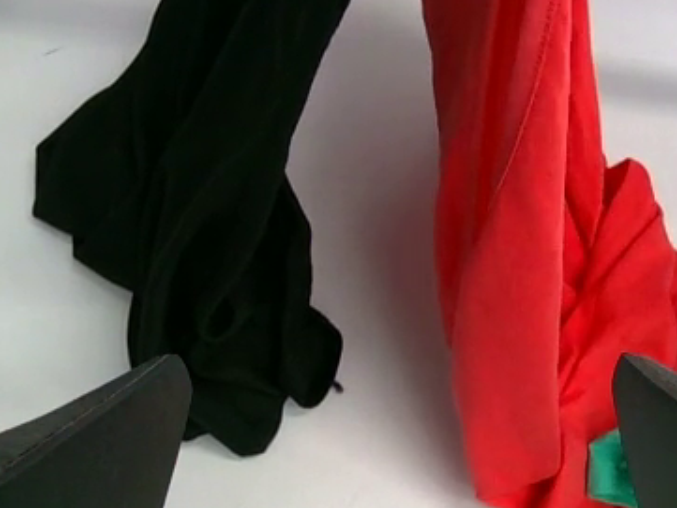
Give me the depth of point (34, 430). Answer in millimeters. 106 mm
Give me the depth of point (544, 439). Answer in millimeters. 350 mm
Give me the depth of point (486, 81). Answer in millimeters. 270 mm
